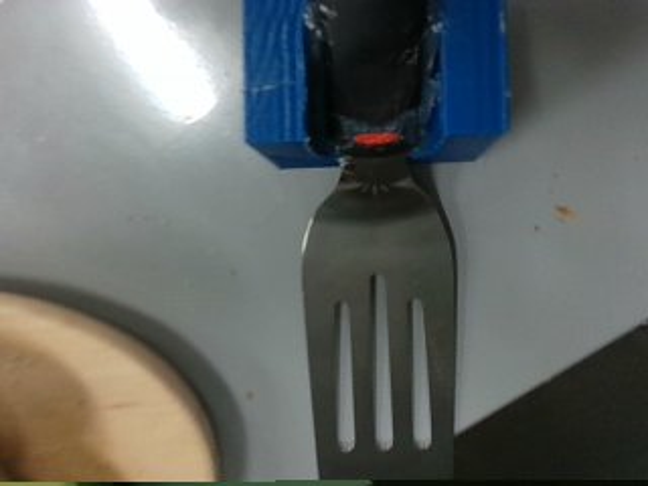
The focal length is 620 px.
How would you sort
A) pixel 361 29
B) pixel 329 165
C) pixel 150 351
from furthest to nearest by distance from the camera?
pixel 150 351 > pixel 329 165 > pixel 361 29

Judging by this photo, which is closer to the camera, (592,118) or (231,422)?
(592,118)

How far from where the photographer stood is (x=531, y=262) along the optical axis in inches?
6.84

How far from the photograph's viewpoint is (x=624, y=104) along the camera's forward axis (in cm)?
16.2

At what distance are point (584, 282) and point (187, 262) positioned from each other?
0.112 m

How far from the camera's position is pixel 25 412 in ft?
0.565

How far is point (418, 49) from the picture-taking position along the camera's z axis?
4.68 inches

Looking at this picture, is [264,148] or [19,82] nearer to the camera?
[264,148]

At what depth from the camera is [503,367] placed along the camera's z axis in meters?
0.183

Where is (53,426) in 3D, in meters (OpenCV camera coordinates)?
(-0.078, 0.052, 0.173)

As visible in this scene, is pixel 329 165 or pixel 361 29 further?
pixel 329 165

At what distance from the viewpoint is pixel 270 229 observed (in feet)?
0.570

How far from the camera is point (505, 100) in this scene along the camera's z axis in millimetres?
115

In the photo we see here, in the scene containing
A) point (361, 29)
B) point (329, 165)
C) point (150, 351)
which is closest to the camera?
point (361, 29)

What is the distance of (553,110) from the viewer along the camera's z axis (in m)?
0.163

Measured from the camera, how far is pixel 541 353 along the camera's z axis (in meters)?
0.182

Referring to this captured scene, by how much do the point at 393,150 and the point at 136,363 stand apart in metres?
0.090

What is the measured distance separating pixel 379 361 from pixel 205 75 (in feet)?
0.308

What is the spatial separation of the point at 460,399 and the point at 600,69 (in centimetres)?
10.0

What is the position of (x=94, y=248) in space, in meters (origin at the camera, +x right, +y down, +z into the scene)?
(-0.068, 0.002, 0.178)

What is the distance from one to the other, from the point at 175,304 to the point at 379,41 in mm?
102

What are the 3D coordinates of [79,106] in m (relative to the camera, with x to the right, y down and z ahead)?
(-0.068, -0.036, 0.167)

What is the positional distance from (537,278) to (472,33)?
0.272 feet
